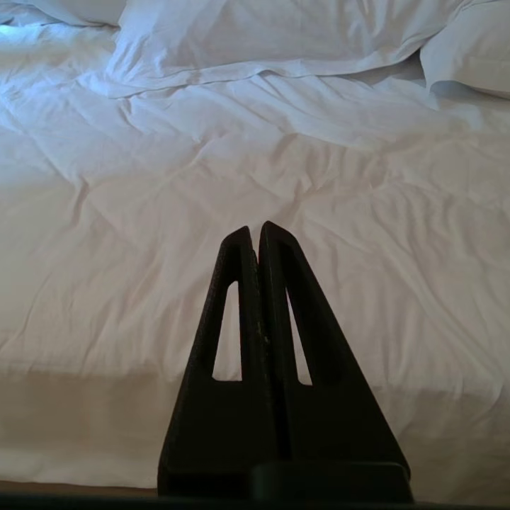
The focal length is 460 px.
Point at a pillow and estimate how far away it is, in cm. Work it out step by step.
Location: (190, 41)
Edges: (116, 48), (418, 48)
Apparent span = 418 - 116 = 302 px
Actual span: about 62.1 cm
Distance from the camera = focal length * actual span / apparent span = 460 * 62.1 / 302 = 94.6 cm
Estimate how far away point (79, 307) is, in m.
0.529
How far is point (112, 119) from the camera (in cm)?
84.6
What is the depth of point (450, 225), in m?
0.607
